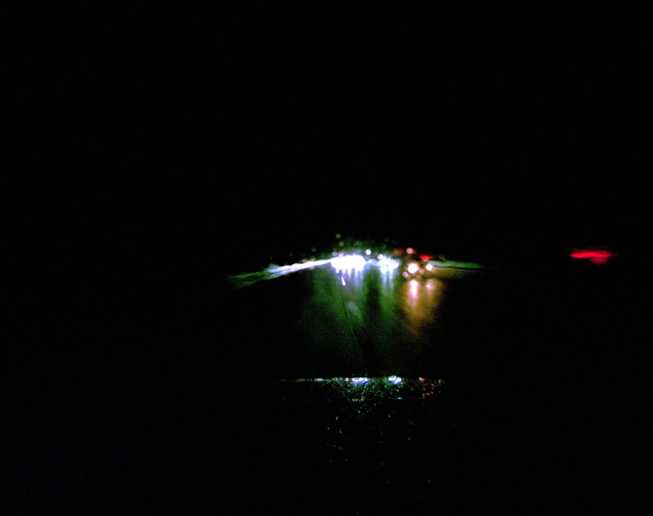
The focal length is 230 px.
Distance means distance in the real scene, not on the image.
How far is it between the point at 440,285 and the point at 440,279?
3.73 m

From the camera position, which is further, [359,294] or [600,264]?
[600,264]

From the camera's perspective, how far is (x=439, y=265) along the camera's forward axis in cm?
2906

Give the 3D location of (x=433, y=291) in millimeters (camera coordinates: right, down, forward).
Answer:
(5023, 1444, 10880)

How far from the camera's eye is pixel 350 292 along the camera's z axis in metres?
11.2

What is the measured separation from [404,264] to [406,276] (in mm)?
1183

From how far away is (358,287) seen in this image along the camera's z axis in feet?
42.3

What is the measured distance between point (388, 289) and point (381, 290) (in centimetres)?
54

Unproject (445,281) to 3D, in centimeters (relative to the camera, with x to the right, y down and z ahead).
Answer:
(763, 133, 1492)

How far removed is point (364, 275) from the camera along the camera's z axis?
70.4ft

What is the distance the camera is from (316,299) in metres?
9.38

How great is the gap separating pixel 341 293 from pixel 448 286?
6119mm

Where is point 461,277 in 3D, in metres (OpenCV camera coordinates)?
(9.88, 1.25, 16.98)

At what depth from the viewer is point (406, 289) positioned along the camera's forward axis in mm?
11653

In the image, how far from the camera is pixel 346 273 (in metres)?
24.3

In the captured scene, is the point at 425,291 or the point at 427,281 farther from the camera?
the point at 427,281

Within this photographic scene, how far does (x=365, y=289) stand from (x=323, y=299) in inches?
139

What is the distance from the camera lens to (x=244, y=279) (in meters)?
10.6

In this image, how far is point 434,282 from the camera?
46.3 feet

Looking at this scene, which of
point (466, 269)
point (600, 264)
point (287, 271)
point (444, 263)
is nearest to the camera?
point (600, 264)

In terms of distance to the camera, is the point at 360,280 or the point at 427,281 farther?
the point at 360,280

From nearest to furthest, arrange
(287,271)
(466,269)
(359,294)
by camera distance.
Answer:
(359,294)
(287,271)
(466,269)

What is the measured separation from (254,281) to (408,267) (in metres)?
12.9
